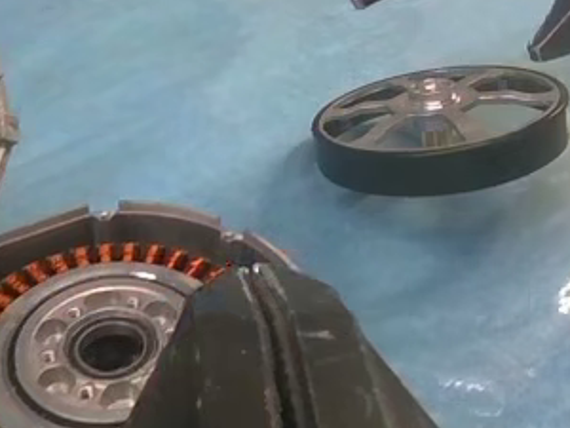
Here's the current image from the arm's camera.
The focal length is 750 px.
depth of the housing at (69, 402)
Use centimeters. approx. 15.1 centimeters
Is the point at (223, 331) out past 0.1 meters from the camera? no
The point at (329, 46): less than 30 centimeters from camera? no
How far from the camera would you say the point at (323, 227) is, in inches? approx. 10.0 inches
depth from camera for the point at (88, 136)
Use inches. approx. 11.3 inches
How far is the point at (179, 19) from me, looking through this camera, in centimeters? approx. 37.9 centimeters
